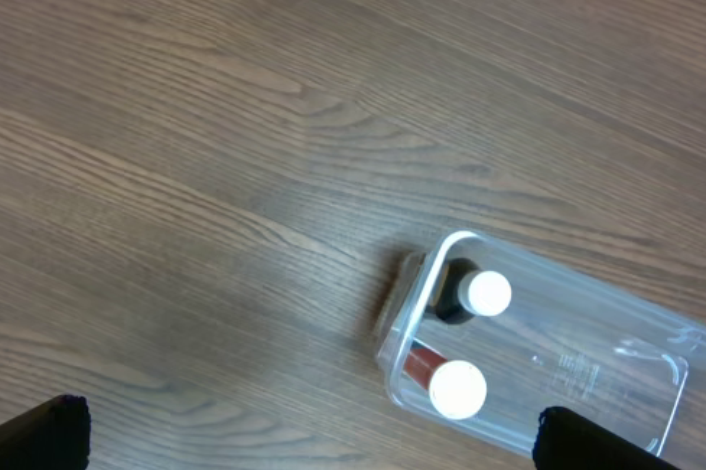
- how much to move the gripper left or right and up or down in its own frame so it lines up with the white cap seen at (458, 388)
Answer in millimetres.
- It's 87 millimetres right and 118 millimetres down.
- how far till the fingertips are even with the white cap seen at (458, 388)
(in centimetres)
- 14.3 centimetres or so.
